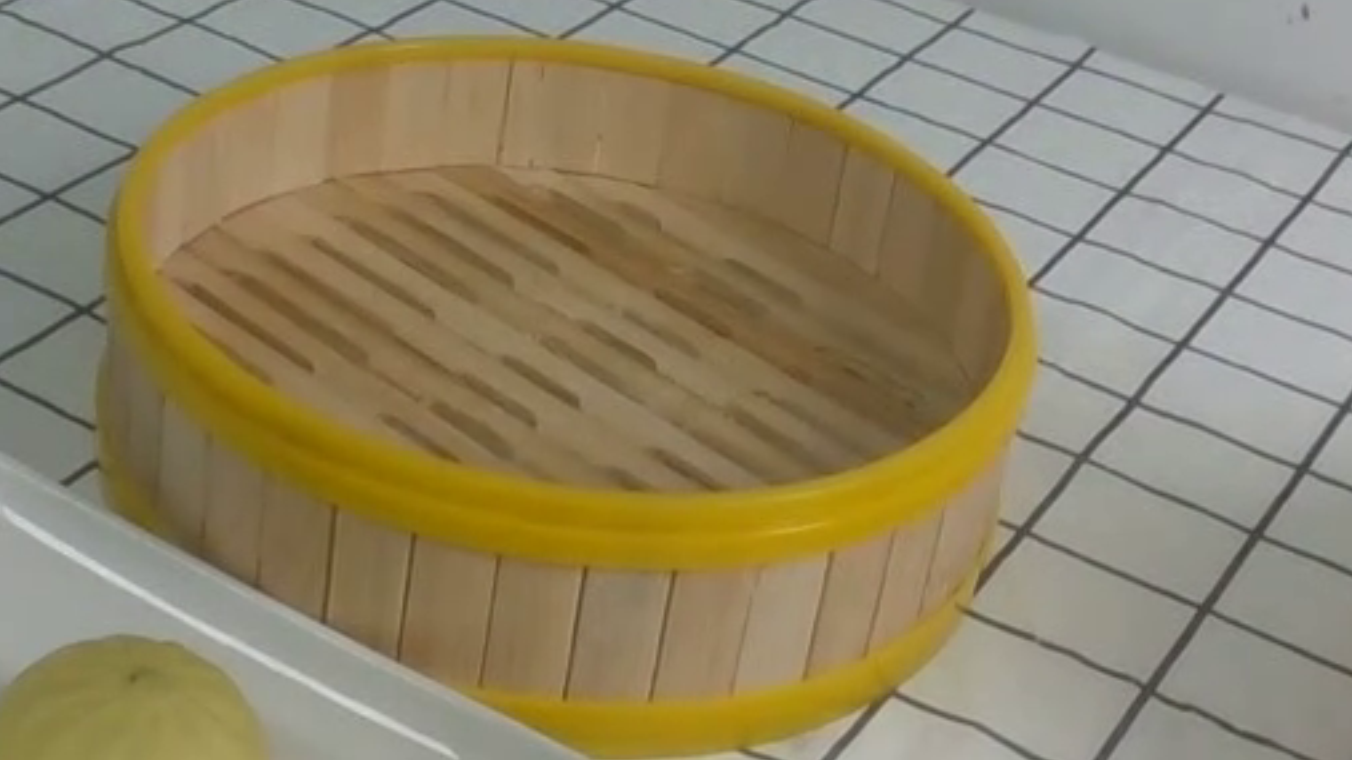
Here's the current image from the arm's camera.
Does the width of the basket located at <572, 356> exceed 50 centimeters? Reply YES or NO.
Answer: NO
